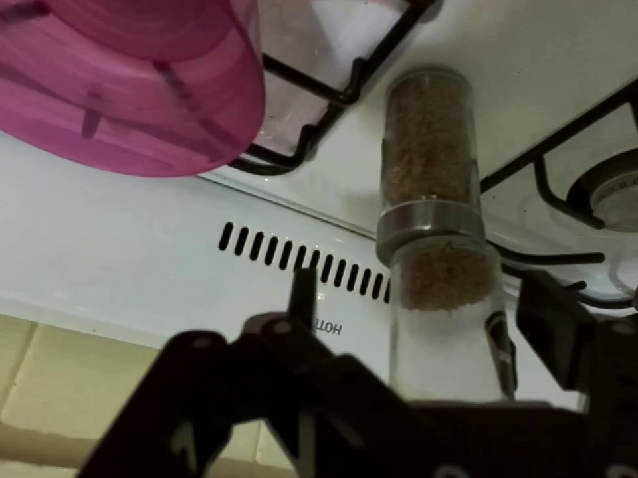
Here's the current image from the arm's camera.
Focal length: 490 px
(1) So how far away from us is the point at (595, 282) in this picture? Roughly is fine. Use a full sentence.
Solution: The z-distance from the camera to the point at (595, 282) is 405 mm.
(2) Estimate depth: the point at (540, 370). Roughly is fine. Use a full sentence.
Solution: The camera is separated from the point at (540, 370) by 431 mm.
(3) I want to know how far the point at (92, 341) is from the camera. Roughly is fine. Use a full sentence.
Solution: The range from the camera to the point at (92, 341) is 325 mm.
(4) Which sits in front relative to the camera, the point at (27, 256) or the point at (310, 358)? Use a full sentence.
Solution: Of the point at (310, 358) and the point at (27, 256), the one nearer the lens is the point at (310, 358).
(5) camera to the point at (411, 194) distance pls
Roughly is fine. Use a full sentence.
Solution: From where the picture was taken, the point at (411, 194) is about 196 mm away.
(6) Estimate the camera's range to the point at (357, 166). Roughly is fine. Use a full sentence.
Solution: The camera is separated from the point at (357, 166) by 300 mm.
